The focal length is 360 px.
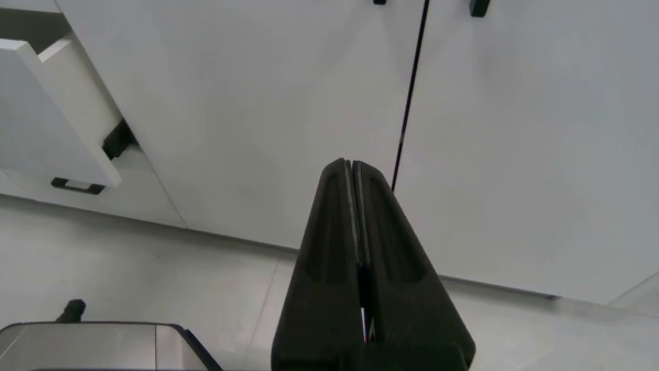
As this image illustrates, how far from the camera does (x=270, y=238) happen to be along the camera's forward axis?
702 mm

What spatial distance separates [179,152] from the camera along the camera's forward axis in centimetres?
53.5

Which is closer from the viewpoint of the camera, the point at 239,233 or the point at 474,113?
the point at 474,113

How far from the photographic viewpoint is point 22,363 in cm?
47.9

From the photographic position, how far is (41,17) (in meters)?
0.403

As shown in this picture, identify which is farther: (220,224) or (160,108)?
(220,224)

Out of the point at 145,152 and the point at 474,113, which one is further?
the point at 145,152

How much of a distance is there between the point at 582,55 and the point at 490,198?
214 millimetres

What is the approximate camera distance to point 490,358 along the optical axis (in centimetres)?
70.9

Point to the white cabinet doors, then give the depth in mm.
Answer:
(525, 128), 385 mm

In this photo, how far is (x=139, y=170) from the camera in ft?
1.960

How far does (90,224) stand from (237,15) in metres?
0.748

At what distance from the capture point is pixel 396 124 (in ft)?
1.362

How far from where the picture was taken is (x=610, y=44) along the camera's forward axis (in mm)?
305

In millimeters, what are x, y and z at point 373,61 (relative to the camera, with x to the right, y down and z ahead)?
(43, -123, 356)

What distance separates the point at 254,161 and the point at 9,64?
295 mm

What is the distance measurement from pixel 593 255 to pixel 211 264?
702mm

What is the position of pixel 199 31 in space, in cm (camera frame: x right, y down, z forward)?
(-13.2, -15.8, 36.4)
